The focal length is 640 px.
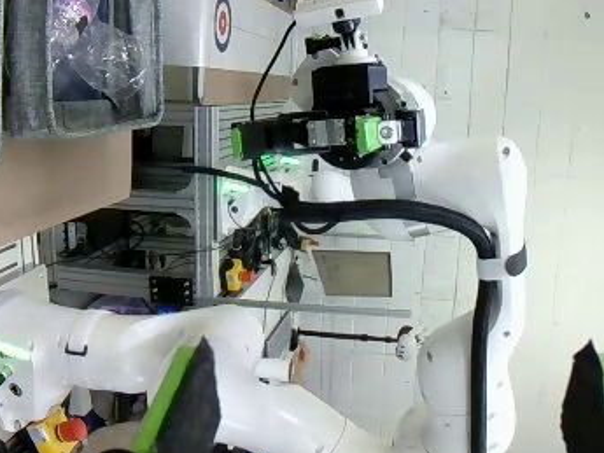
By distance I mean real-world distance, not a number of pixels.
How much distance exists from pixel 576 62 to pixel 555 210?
82.2 centimetres

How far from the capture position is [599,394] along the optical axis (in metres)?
0.113

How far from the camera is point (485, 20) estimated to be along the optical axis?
3.172 meters

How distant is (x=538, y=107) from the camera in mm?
3198

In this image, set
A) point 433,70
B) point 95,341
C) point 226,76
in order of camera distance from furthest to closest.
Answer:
point 433,70 > point 226,76 > point 95,341

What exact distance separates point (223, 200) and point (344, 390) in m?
2.113

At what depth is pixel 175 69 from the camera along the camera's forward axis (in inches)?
70.22

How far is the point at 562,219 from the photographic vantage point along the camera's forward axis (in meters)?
3.283

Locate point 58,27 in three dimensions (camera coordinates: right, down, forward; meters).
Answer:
(-0.289, -0.230, 0.687)

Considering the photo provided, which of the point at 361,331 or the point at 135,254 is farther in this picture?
the point at 361,331

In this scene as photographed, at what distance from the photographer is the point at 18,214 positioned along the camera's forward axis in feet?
2.343

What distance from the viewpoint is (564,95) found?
3.152 meters

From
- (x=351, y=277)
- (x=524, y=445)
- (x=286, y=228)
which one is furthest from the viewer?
(x=524, y=445)

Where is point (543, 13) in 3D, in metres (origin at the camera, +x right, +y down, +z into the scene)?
(1.276, -1.141, 3.094)

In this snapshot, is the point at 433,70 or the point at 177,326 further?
the point at 433,70

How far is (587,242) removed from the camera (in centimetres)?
327.3

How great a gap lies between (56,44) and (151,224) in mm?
1966

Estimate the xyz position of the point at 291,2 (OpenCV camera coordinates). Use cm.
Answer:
(-5.9, -100.6, 275.0)

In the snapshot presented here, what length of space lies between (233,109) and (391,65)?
4.965 feet

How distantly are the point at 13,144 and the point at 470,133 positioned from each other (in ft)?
9.586

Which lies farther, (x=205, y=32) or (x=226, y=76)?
(x=226, y=76)

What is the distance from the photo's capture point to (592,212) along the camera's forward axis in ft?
10.615

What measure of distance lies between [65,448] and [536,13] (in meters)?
3.091
